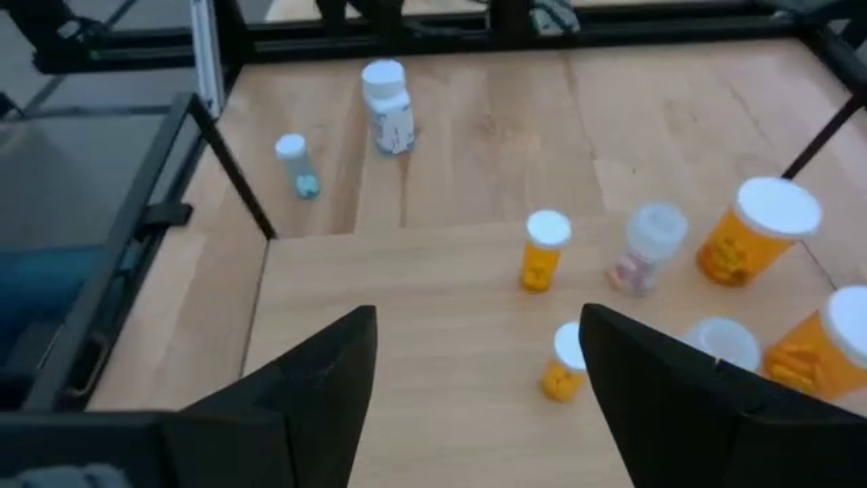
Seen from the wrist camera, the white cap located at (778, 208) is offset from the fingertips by 7.6 inches right.
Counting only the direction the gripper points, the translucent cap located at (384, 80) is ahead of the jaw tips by 13.3 inches.
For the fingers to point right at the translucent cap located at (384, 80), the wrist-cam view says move up.
